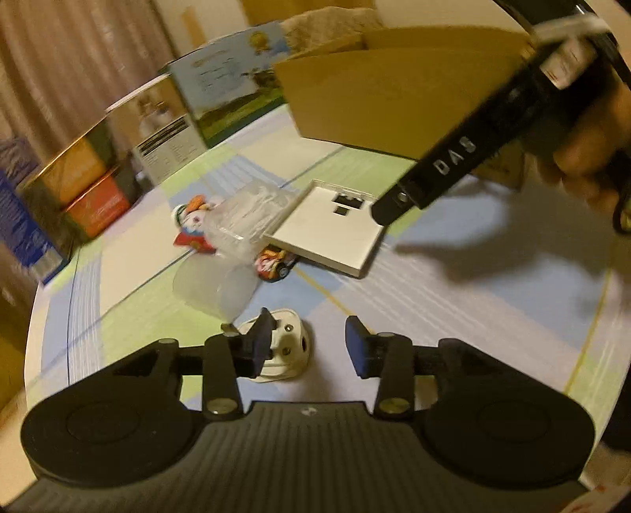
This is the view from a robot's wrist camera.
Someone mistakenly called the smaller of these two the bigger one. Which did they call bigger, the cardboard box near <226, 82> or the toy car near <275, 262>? the toy car
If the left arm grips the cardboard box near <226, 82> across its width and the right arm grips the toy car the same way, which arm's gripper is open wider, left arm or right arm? left arm
